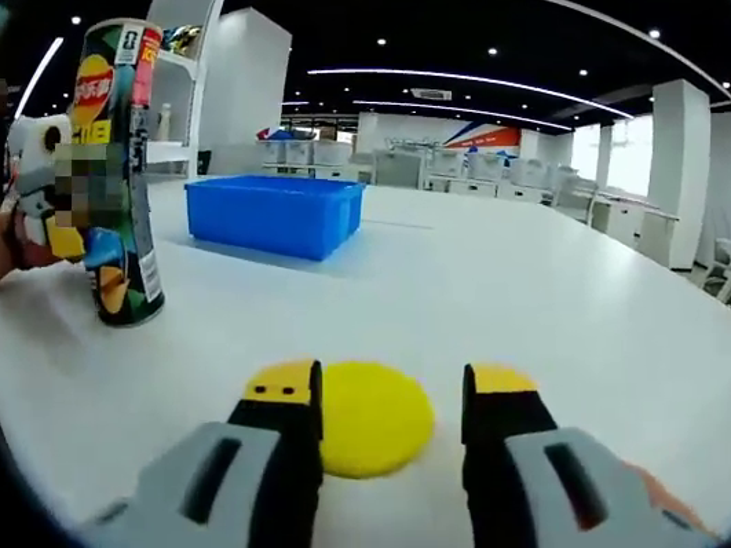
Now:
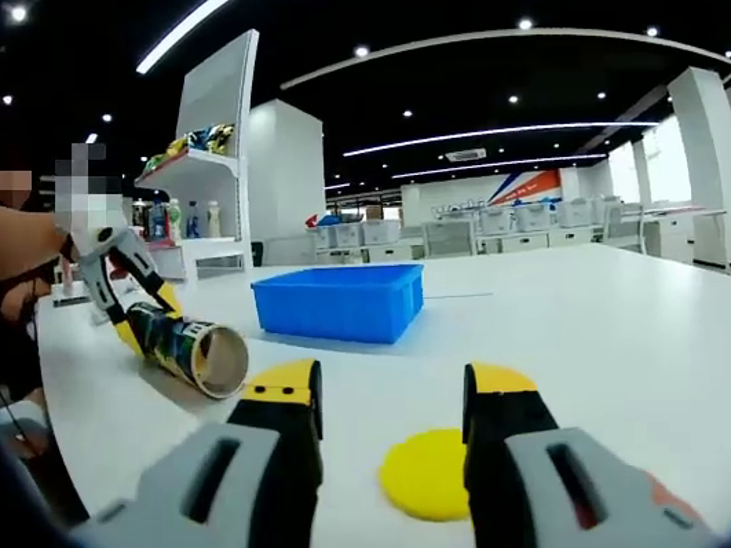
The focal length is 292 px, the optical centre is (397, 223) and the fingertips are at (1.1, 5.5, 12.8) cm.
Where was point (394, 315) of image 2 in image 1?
[327, 233]
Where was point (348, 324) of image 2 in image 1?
[279, 237]
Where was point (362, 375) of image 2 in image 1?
[287, 292]
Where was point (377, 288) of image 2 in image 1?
[315, 200]
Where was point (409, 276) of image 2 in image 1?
[348, 192]
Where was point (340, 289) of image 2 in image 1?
[276, 200]
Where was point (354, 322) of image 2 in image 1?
[285, 236]
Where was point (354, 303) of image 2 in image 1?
[288, 216]
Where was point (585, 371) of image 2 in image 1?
[526, 327]
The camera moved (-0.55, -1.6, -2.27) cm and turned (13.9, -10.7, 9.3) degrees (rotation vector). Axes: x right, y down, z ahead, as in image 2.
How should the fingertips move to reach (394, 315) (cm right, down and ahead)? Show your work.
Match in image 1: (327, 233)
Lens distortion: small
Without the rotation = (327, 233) rotated by (-13.9, 10.7, -9.3) degrees = (390, 312)
Shift in x = 390 - 394 = -4 px, too small to triangulate
Depth ≈ 32.4 cm
Right of the camera ≈ -0.3 cm
Down from the camera ≈ 10.7 cm
Offset = (right, down, depth) - fingertips = (-0.3, 10.7, 32.4) - (1.1, 5.5, 12.8) = (-1.4, 5.2, 19.6) cm
Between the fingers? no
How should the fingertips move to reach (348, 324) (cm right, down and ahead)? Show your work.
Match in image 1: (279, 237)
Lens distortion: small
Without the rotation = (279, 237) rotated by (-13.9, 10.7, -9.3) degrees = (344, 322)
Shift in x = 344 - 348 = -4 px, too small to triangulate
Depth ≈ 34.0 cm
Right of the camera ≈ -6.0 cm
Down from the camera ≈ 12.4 cm
Offset = (right, down, depth) - fingertips = (-6.0, 12.4, 34.0) - (1.1, 5.5, 12.8) = (-7.1, 6.9, 21.2) cm
Between the fingers? no
